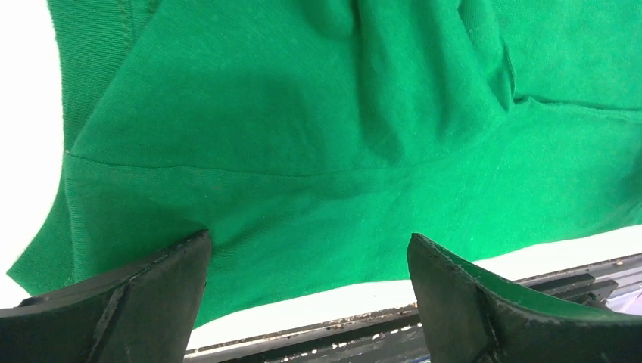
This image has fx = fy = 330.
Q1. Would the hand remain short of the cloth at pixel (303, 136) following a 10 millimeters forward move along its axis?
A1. yes

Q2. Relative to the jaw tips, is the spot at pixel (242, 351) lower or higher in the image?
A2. lower

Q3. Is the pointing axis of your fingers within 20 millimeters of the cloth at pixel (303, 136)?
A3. no

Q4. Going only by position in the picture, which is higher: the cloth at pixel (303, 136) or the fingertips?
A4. the cloth at pixel (303, 136)

